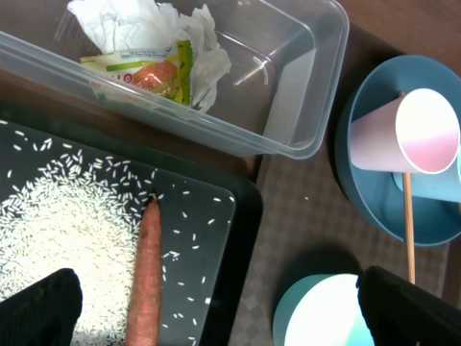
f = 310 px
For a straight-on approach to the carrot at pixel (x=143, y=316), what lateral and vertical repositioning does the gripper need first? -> Left: 5.9cm, down: 14.1cm.
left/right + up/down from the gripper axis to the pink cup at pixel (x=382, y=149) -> Right: 15.2cm, down: 3.3cm.
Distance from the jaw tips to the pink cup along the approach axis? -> 19.5cm.
